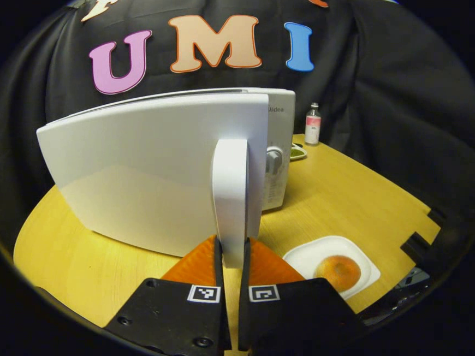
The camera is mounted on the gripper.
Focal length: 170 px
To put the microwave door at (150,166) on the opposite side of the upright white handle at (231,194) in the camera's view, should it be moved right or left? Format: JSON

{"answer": "right"}

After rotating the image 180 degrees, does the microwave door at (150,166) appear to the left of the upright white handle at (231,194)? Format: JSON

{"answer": "no"}

